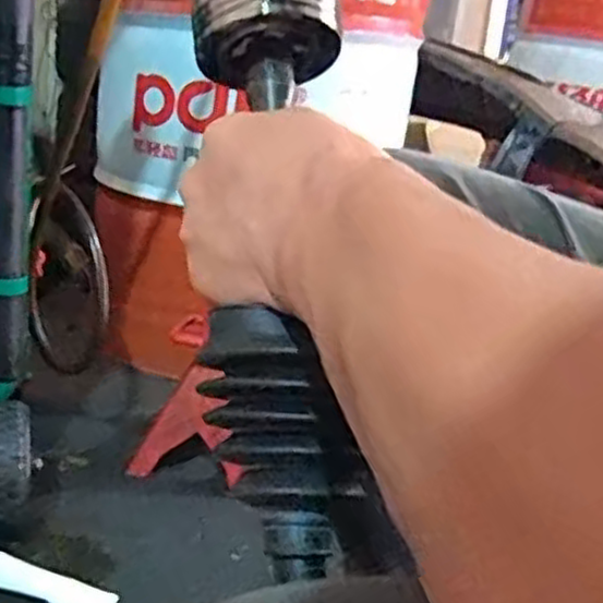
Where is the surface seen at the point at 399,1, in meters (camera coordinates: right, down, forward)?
(0.159, -0.502, 1.385)

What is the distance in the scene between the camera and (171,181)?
126.7 cm

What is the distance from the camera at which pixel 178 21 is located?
119.4cm

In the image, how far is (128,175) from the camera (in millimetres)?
1346

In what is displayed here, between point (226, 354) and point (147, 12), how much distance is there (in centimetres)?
105.0

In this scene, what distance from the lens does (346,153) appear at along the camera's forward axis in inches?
12.21

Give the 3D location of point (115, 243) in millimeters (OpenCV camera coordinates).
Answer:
(-330, -102, 1389)

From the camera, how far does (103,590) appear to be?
0.824m

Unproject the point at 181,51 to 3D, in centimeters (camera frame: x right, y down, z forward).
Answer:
(-21.3, -43.8, 139.9)

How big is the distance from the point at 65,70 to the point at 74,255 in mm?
503

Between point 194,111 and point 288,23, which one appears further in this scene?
point 194,111

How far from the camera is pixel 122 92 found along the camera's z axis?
1410mm

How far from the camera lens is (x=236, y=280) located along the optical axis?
1.084ft

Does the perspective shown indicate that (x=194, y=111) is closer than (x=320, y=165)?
No

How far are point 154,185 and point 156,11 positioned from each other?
0.267 m

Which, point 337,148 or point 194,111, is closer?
point 337,148

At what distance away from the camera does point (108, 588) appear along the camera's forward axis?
0.830m

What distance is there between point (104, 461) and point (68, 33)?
1.235 metres

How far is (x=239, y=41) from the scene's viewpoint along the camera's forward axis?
0.401 m

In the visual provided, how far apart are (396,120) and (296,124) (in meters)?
1.189

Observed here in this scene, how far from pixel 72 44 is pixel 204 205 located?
1757 mm

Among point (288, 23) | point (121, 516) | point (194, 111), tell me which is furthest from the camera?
point (194, 111)

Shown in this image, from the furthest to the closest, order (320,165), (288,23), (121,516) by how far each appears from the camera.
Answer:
(121,516) > (288,23) > (320,165)
